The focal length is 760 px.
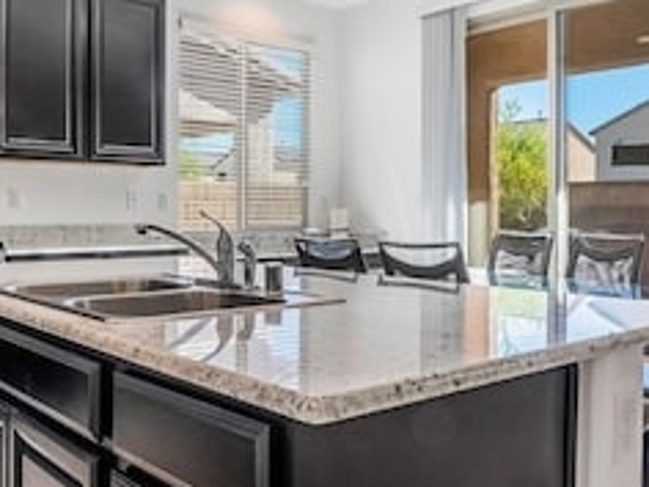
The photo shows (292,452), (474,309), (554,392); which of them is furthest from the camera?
(474,309)

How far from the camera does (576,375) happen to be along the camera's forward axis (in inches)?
53.1

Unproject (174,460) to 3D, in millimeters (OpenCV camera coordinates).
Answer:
(-222, 320, 1138)

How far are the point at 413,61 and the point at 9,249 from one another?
10.2ft

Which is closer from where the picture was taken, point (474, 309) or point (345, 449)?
point (345, 449)

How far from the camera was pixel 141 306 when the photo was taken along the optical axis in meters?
1.88

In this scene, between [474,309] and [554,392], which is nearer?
[554,392]

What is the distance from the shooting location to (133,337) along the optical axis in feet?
4.01

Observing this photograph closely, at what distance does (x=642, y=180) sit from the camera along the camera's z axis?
4350 mm

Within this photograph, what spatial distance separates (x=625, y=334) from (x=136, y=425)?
2.76ft

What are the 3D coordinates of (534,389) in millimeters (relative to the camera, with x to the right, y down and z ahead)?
(350, 240, 1268)

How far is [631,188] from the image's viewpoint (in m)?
4.41

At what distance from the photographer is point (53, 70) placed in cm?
430

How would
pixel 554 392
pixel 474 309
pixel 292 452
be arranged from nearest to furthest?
pixel 292 452
pixel 554 392
pixel 474 309

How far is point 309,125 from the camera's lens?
239 inches

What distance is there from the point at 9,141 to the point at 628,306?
352 centimetres

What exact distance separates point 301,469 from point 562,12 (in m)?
4.40

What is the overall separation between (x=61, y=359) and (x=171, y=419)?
403 millimetres

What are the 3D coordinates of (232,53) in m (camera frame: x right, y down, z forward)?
(-0.69, -1.43, 5.61)

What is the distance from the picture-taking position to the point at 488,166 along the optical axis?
17.3ft

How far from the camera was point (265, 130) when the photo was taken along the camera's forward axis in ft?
19.1

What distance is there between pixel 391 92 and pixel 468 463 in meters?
4.90
